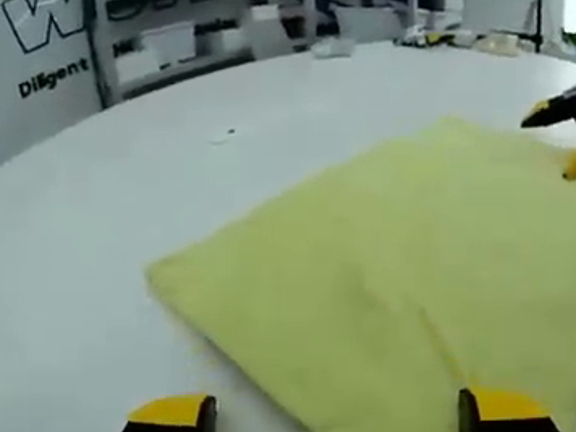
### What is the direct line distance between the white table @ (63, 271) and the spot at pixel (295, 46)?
Close to 242.4 cm.

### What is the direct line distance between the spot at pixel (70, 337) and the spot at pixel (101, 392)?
Close to 5.2 cm.

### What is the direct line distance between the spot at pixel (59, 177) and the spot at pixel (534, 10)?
Close to 245.5 cm.

